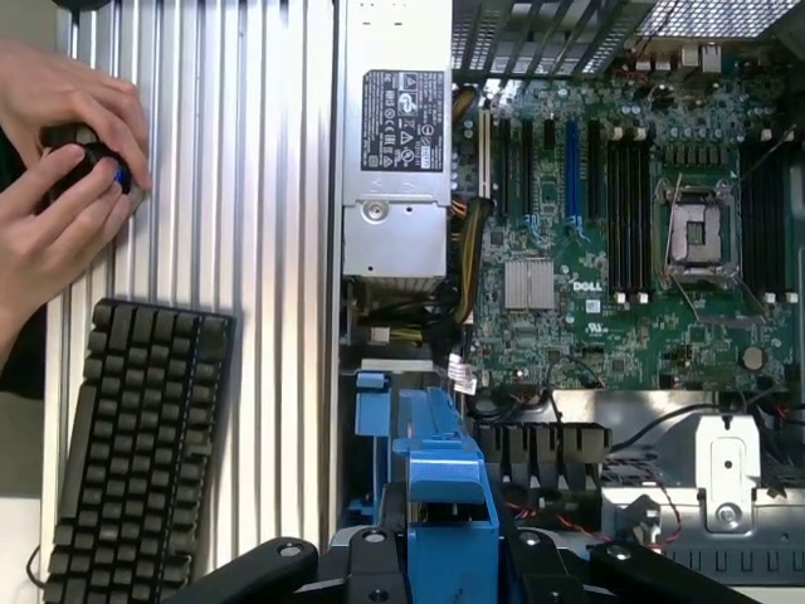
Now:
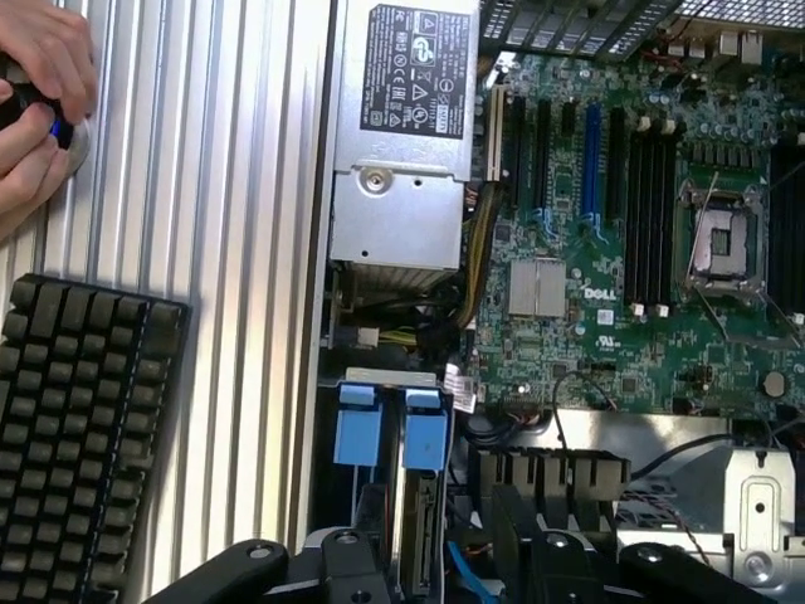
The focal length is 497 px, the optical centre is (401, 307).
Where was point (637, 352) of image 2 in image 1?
[623, 336]
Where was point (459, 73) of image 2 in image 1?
[438, 119]
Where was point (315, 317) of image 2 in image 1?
[334, 321]
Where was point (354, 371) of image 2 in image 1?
[367, 362]
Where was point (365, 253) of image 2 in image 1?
[370, 268]
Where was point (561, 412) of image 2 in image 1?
[557, 391]
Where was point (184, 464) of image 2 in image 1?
[237, 448]
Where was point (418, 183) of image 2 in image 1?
[409, 209]
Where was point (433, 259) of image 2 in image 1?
[425, 270]
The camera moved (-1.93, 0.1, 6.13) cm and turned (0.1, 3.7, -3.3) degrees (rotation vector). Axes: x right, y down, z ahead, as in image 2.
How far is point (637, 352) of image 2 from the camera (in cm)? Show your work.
In image 1: (623, 336)
Lens distortion: small
Corrected for the turn = (623, 336) rotated by (-0.1, -3.7, 3.3) degrees = (584, 348)
Shift in x = 584 - 637 = -53 px
Pixels from centre = 584 - 401 = 183 px
Depth = (focal length · move right - pixels from centre · move ahead) / shift = (497 · (-1.93) - 183 · 6.13) / (-53) = (-959.21 - 1121.79) / (-53) = -2081 / (-53) = 39.3 cm
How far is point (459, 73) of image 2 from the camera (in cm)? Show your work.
In image 1: (438, 119)
Lens distortion: small
Corrected for the turn = (438, 119) rotated by (-0.1, -3.7, 3.3) degrees = (417, 122)
Shift in y = 122 - 73 = 49 px
Pixels from centre = 122 - 307 = -185 px
Depth = (focal length · move down - pixels from centre · move ahead) / shift = (497 · 0.1 - (-185) · 6.13) / 49 = (49.7 - (-1134.05)) / 49 = 1183.75 / 49 = 24.2 cm
